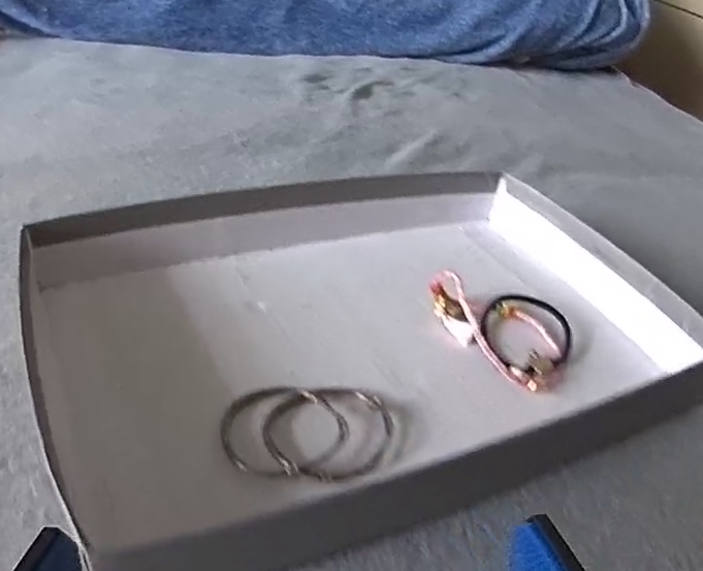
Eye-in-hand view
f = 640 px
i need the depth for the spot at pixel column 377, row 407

24.9 cm.

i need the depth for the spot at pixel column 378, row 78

75.6 cm.

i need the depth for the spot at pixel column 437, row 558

19.4 cm.

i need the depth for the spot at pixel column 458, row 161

53.3 cm.

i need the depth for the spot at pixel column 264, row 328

28.4 cm.

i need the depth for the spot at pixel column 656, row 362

30.9 cm.

